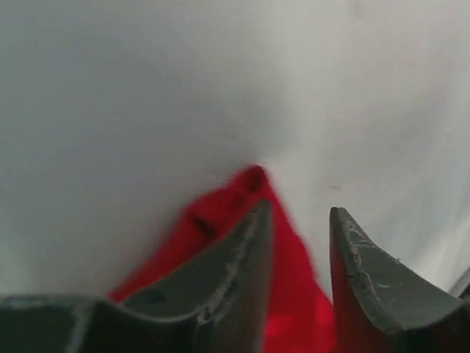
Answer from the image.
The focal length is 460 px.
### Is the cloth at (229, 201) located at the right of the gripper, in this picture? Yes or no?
no

